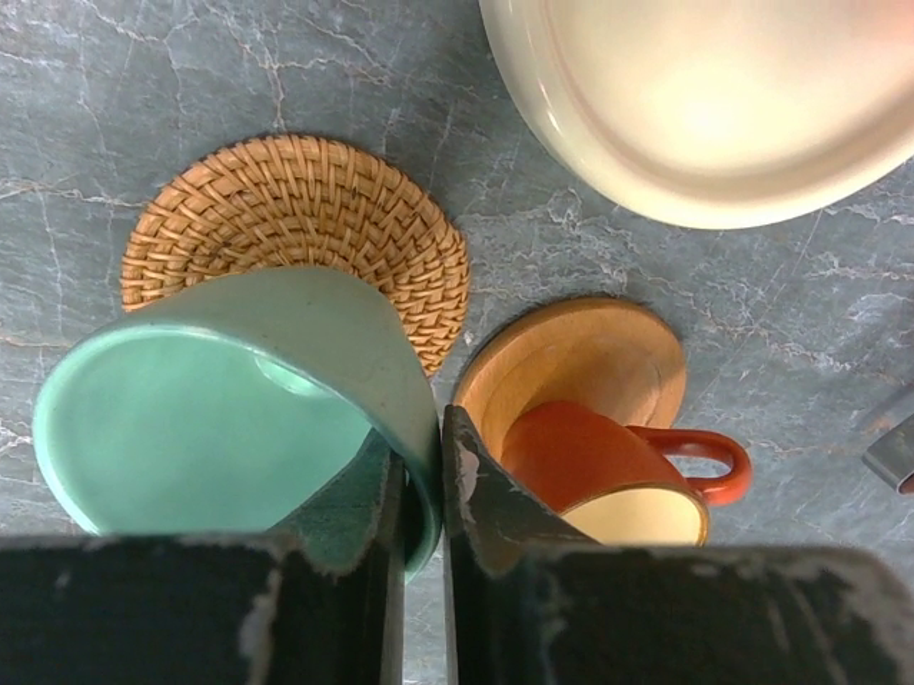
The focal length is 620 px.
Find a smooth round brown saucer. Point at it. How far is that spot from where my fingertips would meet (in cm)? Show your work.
Where the fingertips would meet: pixel (423, 422), depth ≈ 14.9 cm
Smooth round brown saucer: pixel (592, 351), depth ≈ 21.5 cm
Forward = object depth - fingertip depth = 21.5 - 14.9 = 6.6 cm
Right of the fingertips ≈ 5.8 cm
Down from the fingertips ≈ -1.6 cm
Distance = √(forward² + right² + down²) = √(6.6² + 5.8² + (-1.6)²) = 8.9 cm
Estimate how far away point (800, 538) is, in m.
0.321
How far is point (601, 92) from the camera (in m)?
0.165
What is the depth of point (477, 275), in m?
0.197
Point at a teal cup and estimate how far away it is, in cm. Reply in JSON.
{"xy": [209, 408], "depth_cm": 15.8}
